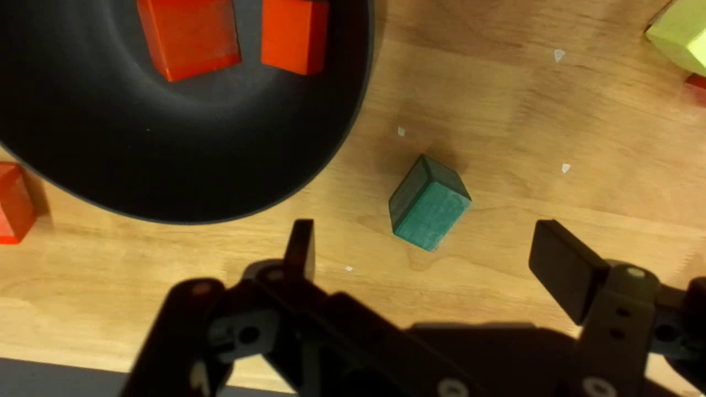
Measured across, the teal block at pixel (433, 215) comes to 0.04 m.
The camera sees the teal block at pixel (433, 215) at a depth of 0.22 m.
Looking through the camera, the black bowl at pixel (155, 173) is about 0.21 m away.
